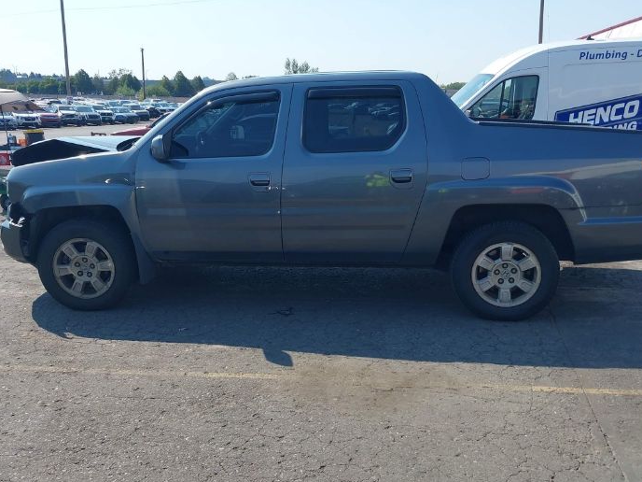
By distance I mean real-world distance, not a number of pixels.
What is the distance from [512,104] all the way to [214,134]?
19.7 ft

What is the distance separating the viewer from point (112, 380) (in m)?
4.51

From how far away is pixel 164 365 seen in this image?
475 centimetres

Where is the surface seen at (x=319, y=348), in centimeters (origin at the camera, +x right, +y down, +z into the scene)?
(-1, 80, 501)

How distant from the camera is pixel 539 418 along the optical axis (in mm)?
3928

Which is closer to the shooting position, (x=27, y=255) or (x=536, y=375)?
(x=536, y=375)

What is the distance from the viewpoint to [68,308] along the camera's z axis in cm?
593

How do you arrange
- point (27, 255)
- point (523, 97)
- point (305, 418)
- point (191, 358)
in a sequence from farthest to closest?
point (523, 97)
point (27, 255)
point (191, 358)
point (305, 418)

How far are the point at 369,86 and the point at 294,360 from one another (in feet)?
7.52

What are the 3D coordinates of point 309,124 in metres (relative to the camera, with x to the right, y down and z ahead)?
(-0.10, -0.95, 5.48)

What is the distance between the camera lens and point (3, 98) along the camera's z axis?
13.8 meters

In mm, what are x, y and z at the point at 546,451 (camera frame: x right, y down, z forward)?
(1194, 1115, 3584)

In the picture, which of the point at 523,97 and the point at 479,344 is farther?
the point at 523,97

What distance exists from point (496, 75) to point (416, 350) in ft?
21.0

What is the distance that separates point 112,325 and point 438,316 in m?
2.71

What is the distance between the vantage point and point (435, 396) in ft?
13.8

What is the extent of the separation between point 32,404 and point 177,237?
190 cm

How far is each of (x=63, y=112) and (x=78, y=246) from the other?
45629 millimetres

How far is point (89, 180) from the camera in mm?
5667

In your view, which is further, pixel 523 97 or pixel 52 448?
pixel 523 97

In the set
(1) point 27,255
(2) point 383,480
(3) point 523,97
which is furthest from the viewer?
(3) point 523,97

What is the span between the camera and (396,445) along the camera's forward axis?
12.1 feet

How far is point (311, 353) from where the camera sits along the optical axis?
4.92 metres
